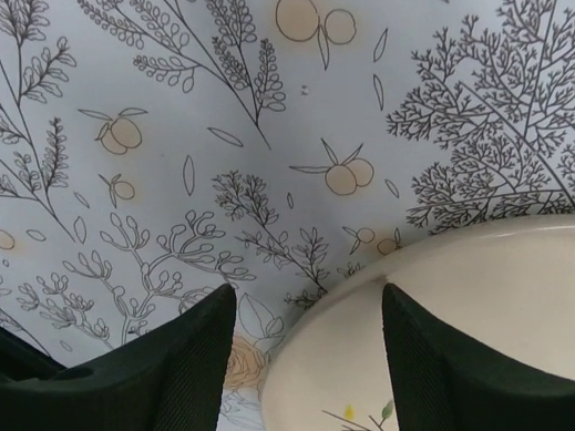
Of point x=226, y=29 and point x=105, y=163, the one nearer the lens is point x=226, y=29.
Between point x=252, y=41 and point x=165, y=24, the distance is 22 millimetres.
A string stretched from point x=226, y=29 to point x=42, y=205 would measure 88 millimetres.
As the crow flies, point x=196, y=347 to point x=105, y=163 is 71 millimetres.
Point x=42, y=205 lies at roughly 150 millimetres from the camera.
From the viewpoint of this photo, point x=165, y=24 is 114 millimetres away.
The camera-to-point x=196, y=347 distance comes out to 97 millimetres.
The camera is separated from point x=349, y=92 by 119 millimetres.
